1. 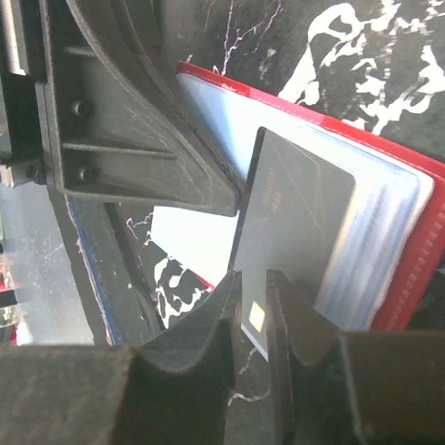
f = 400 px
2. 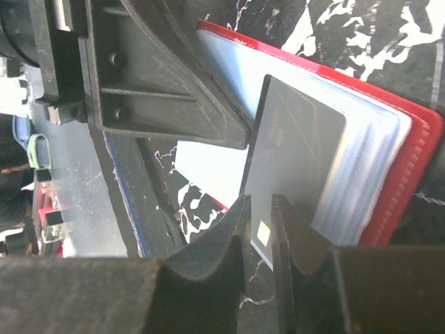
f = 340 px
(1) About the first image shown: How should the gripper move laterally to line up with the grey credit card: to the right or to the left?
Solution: right
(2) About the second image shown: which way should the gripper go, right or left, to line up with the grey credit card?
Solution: right
